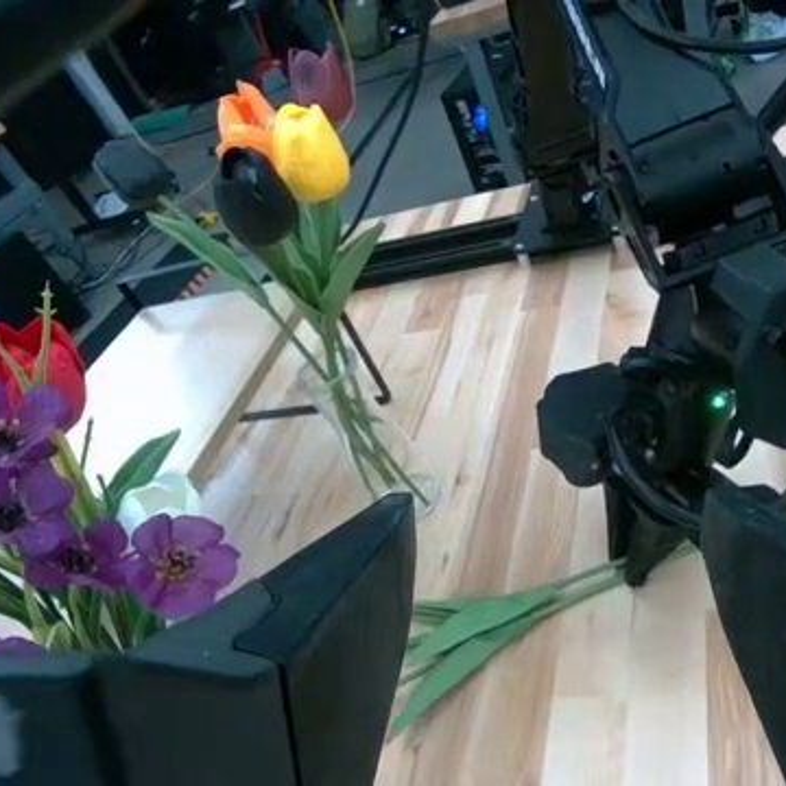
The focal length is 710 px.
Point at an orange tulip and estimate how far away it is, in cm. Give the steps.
Pixel: (245, 110)
Edges: (217, 120), (271, 120)
Span in pixels = 271 − 217 = 54 px
Actual span ≈ 2.7 cm
Depth = focal length × actual span / span in pixels = 710 × 2.7 / 54 = 35.5 cm
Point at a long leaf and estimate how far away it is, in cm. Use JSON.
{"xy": [492, 612], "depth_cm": 46.0}
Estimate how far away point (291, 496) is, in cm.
61.9
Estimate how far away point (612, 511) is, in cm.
43.6
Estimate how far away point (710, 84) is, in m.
0.337
